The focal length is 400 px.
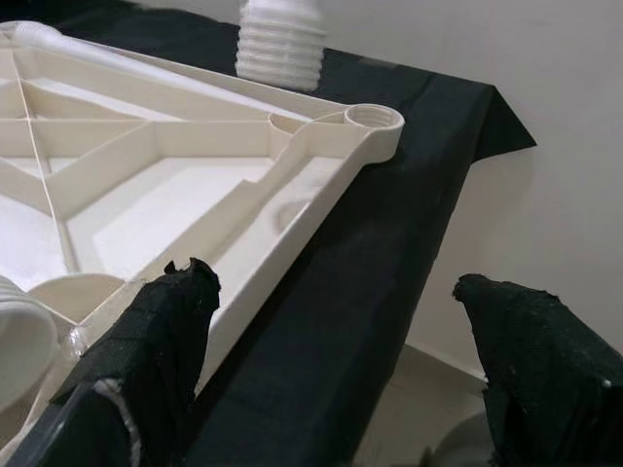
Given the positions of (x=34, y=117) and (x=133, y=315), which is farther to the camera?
(x=34, y=117)

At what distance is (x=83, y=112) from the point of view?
37.4cm

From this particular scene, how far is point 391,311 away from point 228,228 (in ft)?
0.382

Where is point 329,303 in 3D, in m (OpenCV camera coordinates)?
(0.009, 0.044, 0.243)

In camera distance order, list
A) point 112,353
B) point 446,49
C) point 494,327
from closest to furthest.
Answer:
1. point 112,353
2. point 494,327
3. point 446,49

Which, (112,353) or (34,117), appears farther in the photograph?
(34,117)

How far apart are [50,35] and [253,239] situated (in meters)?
0.419

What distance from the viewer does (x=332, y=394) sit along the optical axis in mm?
195

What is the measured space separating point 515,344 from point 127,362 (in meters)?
0.072

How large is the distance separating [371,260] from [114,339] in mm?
216

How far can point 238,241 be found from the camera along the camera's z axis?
0.257 metres

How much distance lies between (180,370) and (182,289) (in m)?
0.017

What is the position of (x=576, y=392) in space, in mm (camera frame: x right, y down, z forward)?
(42, 26, 63)

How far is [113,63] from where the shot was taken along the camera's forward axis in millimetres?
437

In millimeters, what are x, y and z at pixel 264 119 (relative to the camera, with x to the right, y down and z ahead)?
(-48, -109, 377)

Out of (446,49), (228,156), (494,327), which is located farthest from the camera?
(446,49)

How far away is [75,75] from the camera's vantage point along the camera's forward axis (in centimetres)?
45.1

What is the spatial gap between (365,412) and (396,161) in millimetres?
244

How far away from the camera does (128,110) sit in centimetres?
41.4

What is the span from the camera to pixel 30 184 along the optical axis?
271 mm

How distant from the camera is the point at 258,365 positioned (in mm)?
211

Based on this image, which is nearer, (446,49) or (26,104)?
(26,104)

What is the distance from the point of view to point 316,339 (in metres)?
0.223
